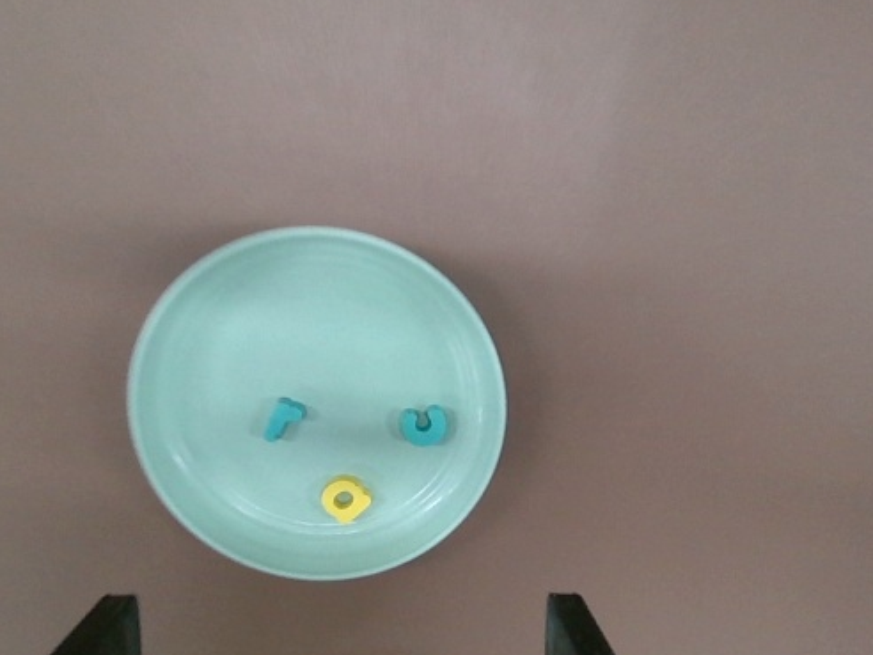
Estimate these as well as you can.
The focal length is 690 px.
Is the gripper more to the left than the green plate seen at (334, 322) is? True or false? False
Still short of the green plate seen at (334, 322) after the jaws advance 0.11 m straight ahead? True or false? True
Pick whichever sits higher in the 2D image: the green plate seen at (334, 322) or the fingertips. The green plate seen at (334, 322)
